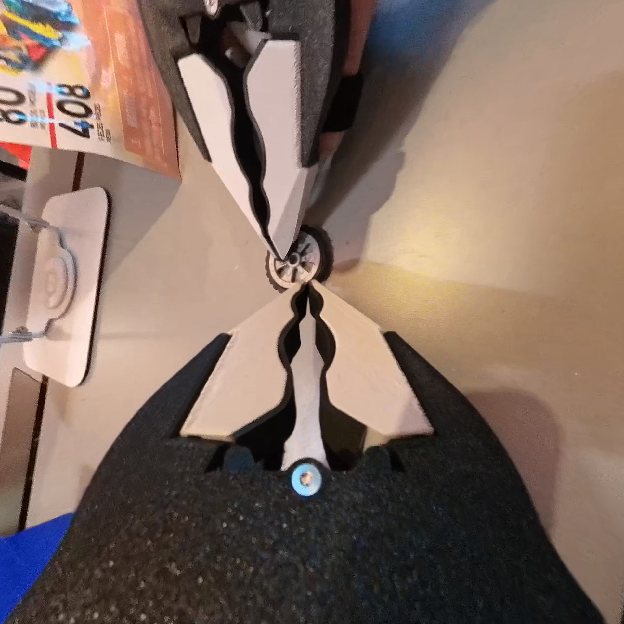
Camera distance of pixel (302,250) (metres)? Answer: 0.171 m
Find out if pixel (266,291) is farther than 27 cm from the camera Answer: nope
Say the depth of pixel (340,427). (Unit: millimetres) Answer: 70 mm
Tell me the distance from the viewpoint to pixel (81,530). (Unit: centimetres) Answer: 4.8 cm
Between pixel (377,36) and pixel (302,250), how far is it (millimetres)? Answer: 141 mm
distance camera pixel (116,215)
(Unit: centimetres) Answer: 28.3 cm
